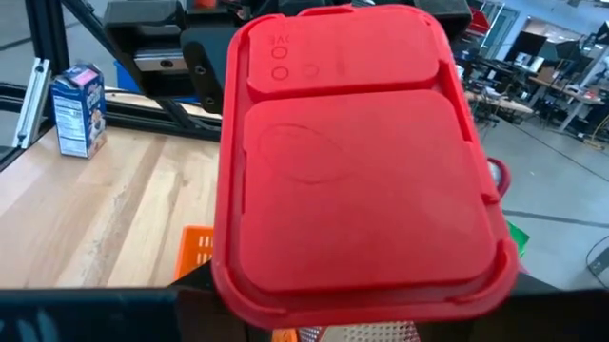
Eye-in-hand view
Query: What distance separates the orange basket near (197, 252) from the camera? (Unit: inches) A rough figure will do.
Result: 14 inches
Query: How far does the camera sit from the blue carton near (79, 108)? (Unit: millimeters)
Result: 438 millimeters
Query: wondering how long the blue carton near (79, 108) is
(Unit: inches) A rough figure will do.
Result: 5 inches
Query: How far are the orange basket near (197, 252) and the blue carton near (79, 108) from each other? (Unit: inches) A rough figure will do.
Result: 11 inches
